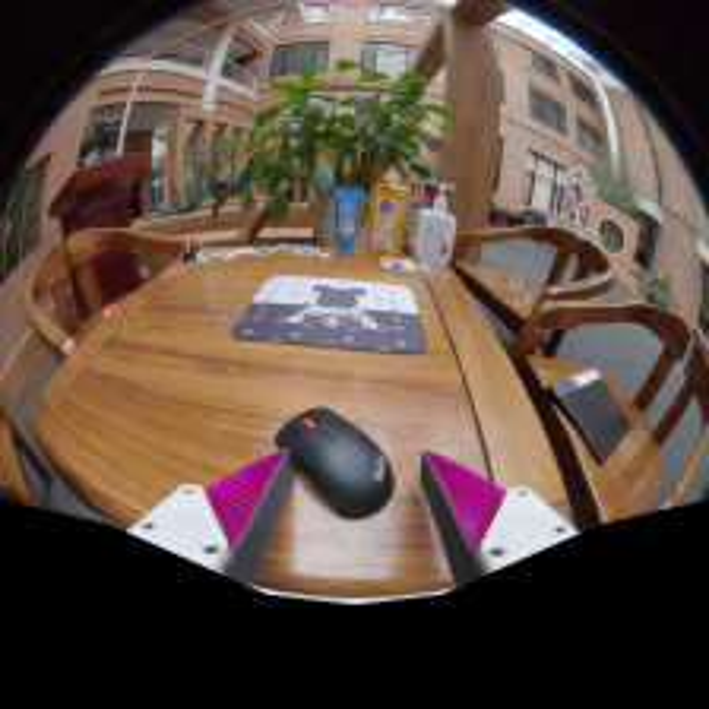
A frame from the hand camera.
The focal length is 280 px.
1. What distance is point (390, 504) from the camera at (cm)? Round it.
Roughly 18 cm
2. How far is point (134, 394) from me, looking through this camera (cm)? Round it.
Roughly 23 cm
3. what depth is point (375, 327) at
Give it in cm. Round it.
Roughly 37 cm
4. Find the distance between point (264, 501) and the camera. Give it in cm. Round it.
Roughly 11 cm
5. Camera-to-point (337, 324) range (cm)? Round it.
Roughly 37 cm
6. Out of point (181, 460) and point (194, 545), which one is the farther away?
Point (181, 460)
